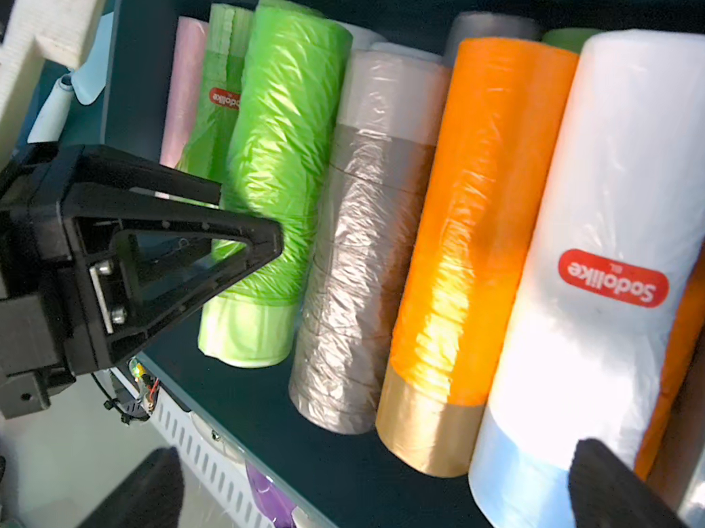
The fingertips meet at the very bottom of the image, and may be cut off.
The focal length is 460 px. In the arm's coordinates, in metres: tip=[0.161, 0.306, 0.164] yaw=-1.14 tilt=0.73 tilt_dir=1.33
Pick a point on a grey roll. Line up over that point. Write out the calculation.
Grey roll: at (394, 90)
Spot straight below the gripper: (493, 379)
Gap right in the image ≈ -0.039 m
Gap up in the image ≈ 0.095 m
Image right, in the arm's axes = (cos(yaw), sin(yaw)) = (cos(-1.14), sin(-1.14)) = (0.418, -0.909)
Image up, in the arm's axes = (-sin(yaw), cos(yaw)) = (0.909, 0.418)
Move = gap right * image right + gap up * image up = -0.039 * (0.418, -0.909) + 0.095 * (0.909, 0.418) = (0.070, 0.075) m
Target = tip + move = (0.161, 0.306) + (0.070, 0.075) = (0.231, 0.381) m
Distance to move = sqrt(0.070^2 + 0.075^2) = 0.103 m
Lined up to begin with (within 0.02 m)? 0.103 >= 0.02, so no
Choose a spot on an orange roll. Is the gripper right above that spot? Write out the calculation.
Orange roll: at (512, 78)
Spot straight below the gripper: (493, 379)
Gap right in the image ≈ 0.004 m
Gap up in the image ≈ 0.094 m
Image right, in the arm's axes = (cos(yaw), sin(yaw)) = (cos(-1.14), sin(-1.14)) = (0.418, -0.909)
Image up, in the arm's axes = (-sin(yaw), cos(yaw)) = (0.909, 0.418)
Move = gap right * image right + gap up * image up = 0.004 * (0.418, -0.909) + 0.094 * (0.909, 0.418) = (0.087, 0.036) m
Target = tip + move = (0.161, 0.306) + (0.087, 0.036) = (0.248, 0.342) m
Distance to move = sqrt(0.087^2 + 0.036^2) = 0.094 m
Lined up (within 0.02 m)? 0.094 >= 0.02, so no
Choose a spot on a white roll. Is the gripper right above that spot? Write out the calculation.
White roll: at (661, 98)
Spot straight below the gripper: (493, 379)
Gap right in the image ≈ 0.045 m
Gap up in the image ≈ 0.082 m
Image right, in the arm's axes = (cos(yaw), sin(yaw)) = (cos(-1.14), sin(-1.14)) = (0.418, -0.909)
Image up, in the arm's axes = (-sin(yaw), cos(yaw)) = (0.909, 0.418)
Move = gap right * image right + gap up * image up = 0.045 * (0.418, -0.909) + 0.082 * (0.909, 0.418) = (0.093, -0.007) m
Target = tip + move = (0.161, 0.306) + (0.093, -0.007) = (0.254, 0.299) m
Distance to move = sqrt(0.093^2 + (-0.007)^2) = 0.093 m
Lined up (within 0.02 m)? 0.093 >= 0.02, so no
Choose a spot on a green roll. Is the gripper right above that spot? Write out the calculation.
Green roll: at (299, 47)
Spot straight below the gripper: (493, 379)
Gap right in the image ≈ -0.082 m
Gap up in the image ≈ 0.116 m
Image right, in the arm's axes = (cos(yaw), sin(yaw)) = (cos(-1.14), sin(-1.14)) = (0.418, -0.909)
Image up, in the arm's axes = (-sin(yaw), cos(yaw)) = (0.909, 0.418)
Move = gap right * image right + gap up * image up = -0.082 * (0.418, -0.909) + 0.116 * (0.909, 0.418) = (0.071, 0.123) m
Target = tip + move = (0.161, 0.306) + (0.071, 0.123) = (0.232, 0.429) m
Distance to move = sqrt(0.071^2 + 0.123^2) = 0.142 m
Lined up (within 0.02 m)? 0.142 >= 0.02, so no
